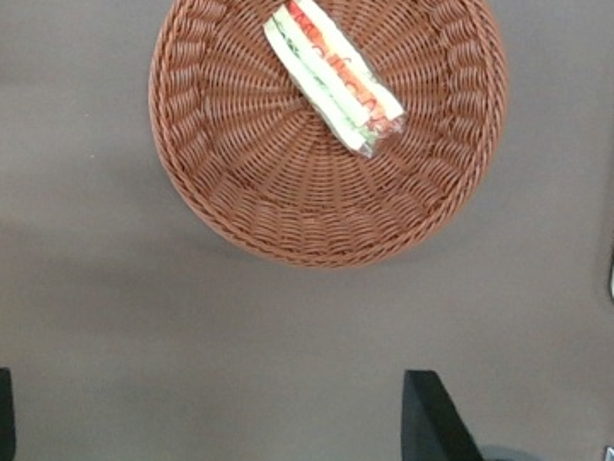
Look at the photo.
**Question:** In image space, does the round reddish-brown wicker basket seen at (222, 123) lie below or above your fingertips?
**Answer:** above

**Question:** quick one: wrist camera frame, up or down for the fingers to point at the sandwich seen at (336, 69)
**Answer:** up

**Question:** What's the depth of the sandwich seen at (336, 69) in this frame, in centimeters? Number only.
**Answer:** 50.2

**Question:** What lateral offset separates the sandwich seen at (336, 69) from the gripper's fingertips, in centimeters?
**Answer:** right 7.1

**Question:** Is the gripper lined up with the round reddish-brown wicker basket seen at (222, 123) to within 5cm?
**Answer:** yep

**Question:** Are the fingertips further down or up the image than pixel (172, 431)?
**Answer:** up

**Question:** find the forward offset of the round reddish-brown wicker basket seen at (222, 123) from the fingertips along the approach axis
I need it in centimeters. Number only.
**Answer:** 43.9

